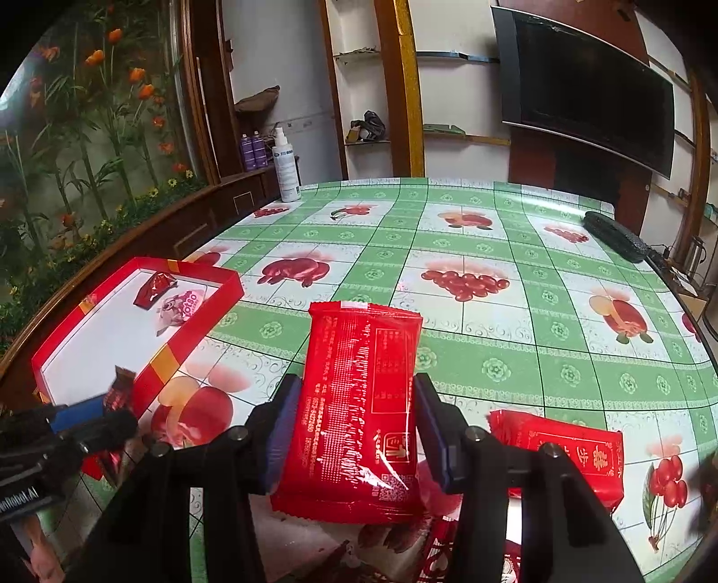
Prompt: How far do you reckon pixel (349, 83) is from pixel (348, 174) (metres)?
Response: 0.561m

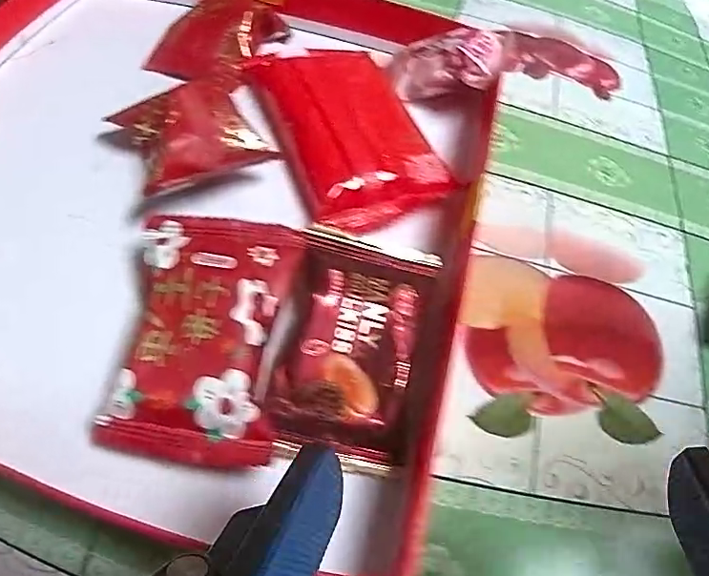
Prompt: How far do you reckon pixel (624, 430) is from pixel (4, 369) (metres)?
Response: 0.213m

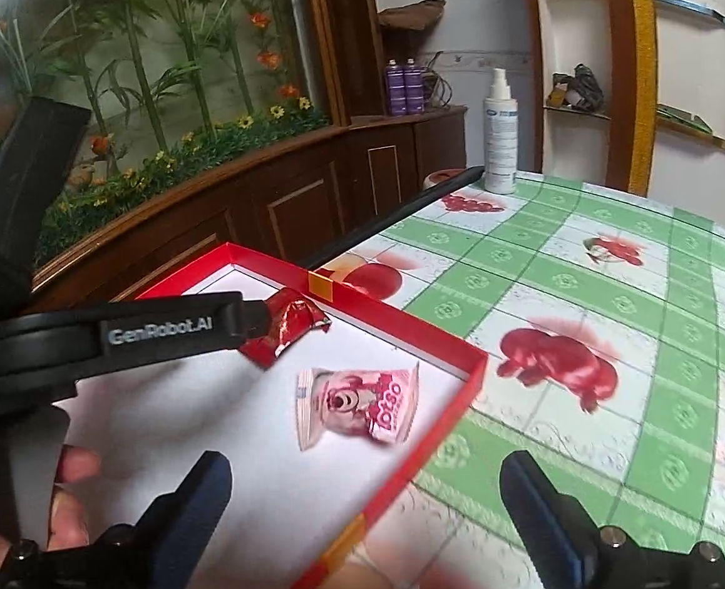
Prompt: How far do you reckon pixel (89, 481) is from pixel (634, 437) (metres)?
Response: 0.342m

